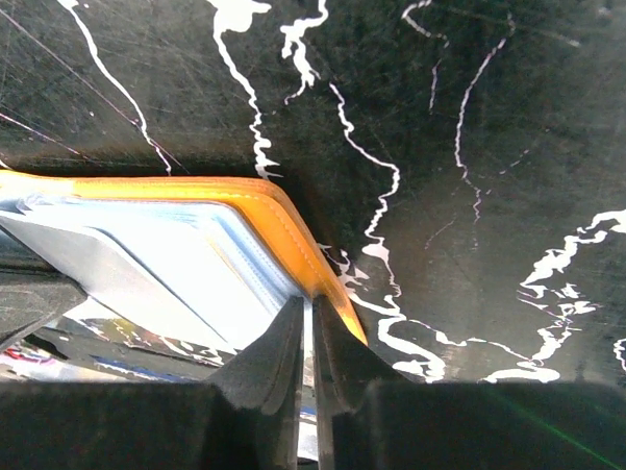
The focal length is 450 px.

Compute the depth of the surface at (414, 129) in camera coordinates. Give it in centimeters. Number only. 7.8
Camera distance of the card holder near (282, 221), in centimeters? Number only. 10.4
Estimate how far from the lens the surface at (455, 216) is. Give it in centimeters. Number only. 9.5
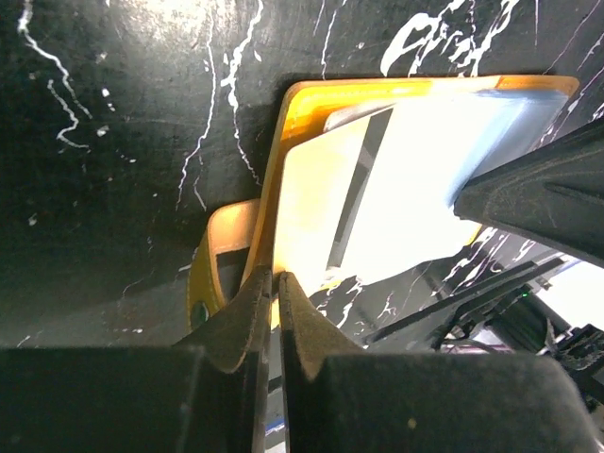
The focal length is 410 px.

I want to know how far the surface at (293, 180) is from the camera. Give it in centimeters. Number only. 13.2
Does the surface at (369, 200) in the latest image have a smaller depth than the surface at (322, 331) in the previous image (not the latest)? No.
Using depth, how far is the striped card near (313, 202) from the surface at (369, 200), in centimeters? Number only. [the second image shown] 2.8
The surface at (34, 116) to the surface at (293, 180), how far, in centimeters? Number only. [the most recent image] 7.4
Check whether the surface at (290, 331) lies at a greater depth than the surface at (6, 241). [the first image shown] No.
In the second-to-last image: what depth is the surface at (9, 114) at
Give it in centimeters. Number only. 10.6
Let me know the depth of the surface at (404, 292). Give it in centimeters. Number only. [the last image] 27.9
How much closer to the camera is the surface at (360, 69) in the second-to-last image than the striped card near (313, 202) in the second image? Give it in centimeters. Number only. 7.5
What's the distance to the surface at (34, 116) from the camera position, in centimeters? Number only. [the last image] 8.1
